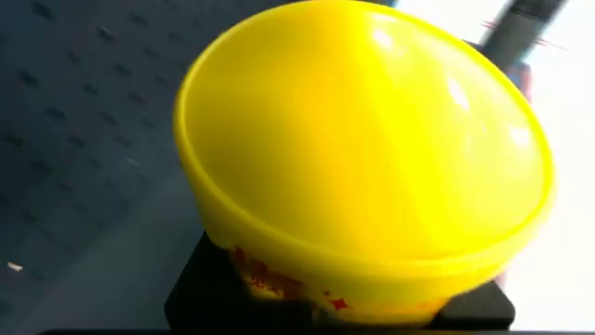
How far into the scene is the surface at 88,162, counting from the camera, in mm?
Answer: about 217 mm
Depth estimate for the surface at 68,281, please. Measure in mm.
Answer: about 224 mm
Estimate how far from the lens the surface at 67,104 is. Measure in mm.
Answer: about 188 mm
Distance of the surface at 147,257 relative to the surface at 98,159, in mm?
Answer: about 82 mm
